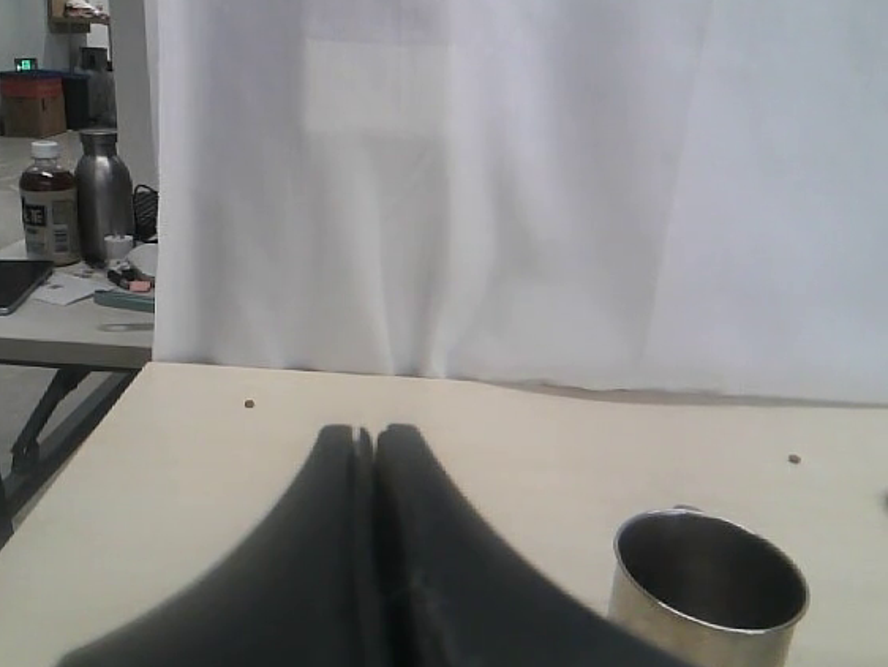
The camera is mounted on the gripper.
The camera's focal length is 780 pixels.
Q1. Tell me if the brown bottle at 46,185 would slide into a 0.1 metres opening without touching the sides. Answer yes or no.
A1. Yes.

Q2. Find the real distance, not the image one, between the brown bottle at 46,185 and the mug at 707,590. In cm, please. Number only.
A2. 90.8

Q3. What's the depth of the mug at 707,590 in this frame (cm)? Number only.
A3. 39.6

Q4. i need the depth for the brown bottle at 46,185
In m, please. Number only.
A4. 1.012

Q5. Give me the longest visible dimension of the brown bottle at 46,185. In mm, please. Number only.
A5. 163

